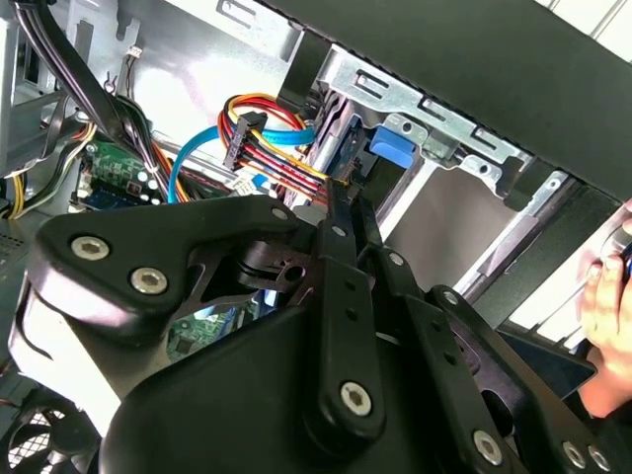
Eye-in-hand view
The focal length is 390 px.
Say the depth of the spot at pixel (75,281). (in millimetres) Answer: 65 millimetres
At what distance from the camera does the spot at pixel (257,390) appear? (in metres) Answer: 0.067 metres
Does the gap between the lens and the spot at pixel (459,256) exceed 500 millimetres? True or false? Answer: false
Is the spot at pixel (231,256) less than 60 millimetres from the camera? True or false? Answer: false
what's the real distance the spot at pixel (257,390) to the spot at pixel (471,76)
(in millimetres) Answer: 112 millimetres
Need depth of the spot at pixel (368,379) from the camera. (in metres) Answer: 0.070 metres
